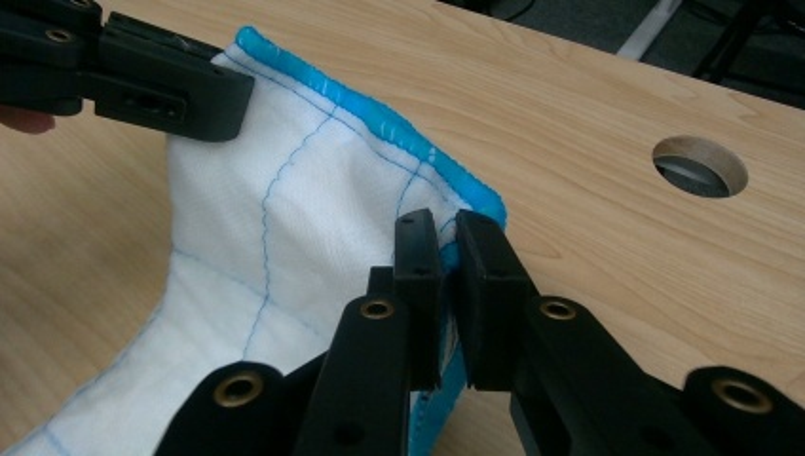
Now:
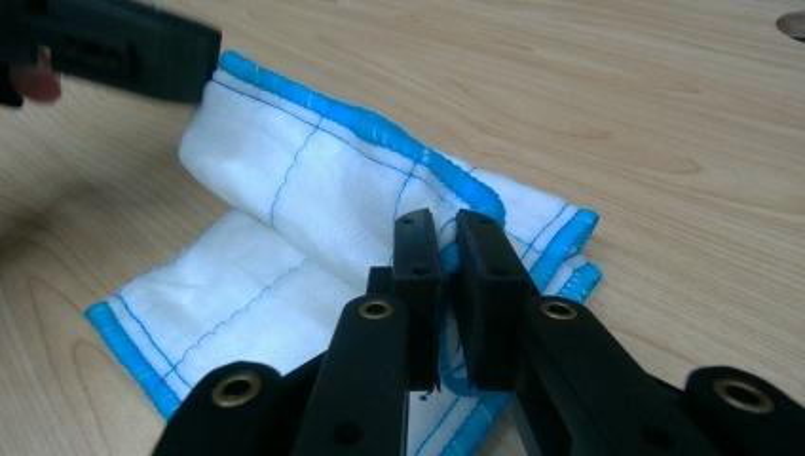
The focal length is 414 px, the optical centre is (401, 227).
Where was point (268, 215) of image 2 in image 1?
moved
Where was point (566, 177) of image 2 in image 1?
hidden
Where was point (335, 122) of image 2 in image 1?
moved
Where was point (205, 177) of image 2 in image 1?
moved
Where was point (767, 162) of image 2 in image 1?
hidden
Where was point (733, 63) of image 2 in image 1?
[603, 213]
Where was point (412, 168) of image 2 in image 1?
moved
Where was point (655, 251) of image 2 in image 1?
out of view
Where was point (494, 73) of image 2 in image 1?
hidden
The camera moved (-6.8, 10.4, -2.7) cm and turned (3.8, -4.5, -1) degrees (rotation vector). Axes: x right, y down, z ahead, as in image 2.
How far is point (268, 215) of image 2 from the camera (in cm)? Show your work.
Match in image 1: it moved, so can't triangulate
Estimated depth: about 11.4 cm
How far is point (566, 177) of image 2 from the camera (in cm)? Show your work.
Match in image 1: hidden, so can't triangulate
Estimated depth: about 19.1 cm
